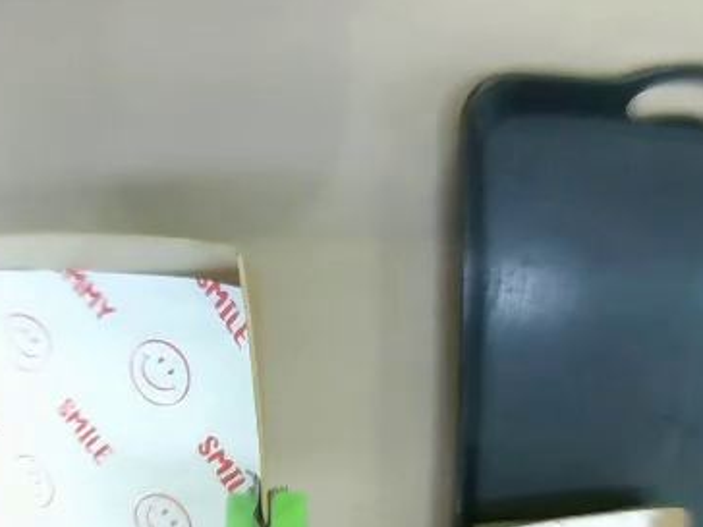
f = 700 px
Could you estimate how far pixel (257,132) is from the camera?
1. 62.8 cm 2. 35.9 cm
2.
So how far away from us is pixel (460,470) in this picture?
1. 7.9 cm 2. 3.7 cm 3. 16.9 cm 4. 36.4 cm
4.
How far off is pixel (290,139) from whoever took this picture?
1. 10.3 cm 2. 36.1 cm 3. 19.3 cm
2.
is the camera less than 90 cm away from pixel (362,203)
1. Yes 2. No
1.
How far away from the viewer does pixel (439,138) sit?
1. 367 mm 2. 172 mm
1.
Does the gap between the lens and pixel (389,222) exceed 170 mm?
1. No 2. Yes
2.
